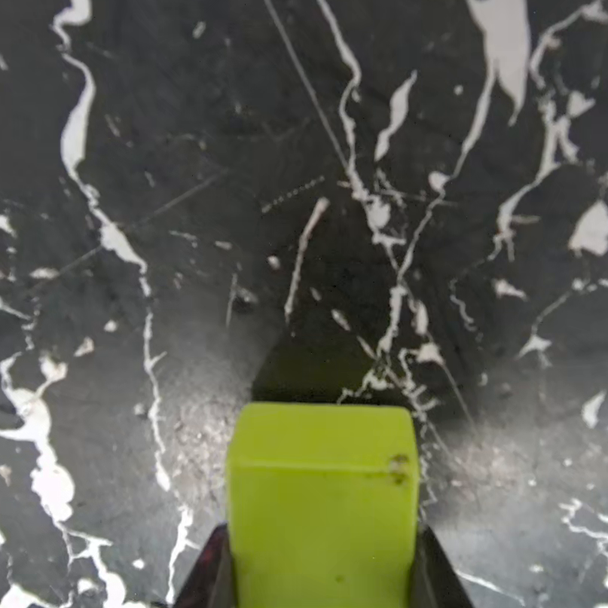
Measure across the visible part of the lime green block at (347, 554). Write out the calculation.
Physical size ≈ 2.7 cm
Edge pixels: (232, 554), (413, 554)
Size in the image = 413 - 232 = 181 px
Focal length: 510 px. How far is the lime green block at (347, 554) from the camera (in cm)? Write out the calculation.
Depth = focal length · physical size / size in the image = 510 · 2.7 / 181 = 7.6 cm
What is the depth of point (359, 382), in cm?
8.8
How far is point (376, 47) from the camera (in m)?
0.073
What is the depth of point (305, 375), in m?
0.089
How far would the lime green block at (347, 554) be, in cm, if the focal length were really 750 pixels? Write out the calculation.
Depth = focal length · physical size / size in the image = 750 · 2.7 / 181 = 11.2 cm
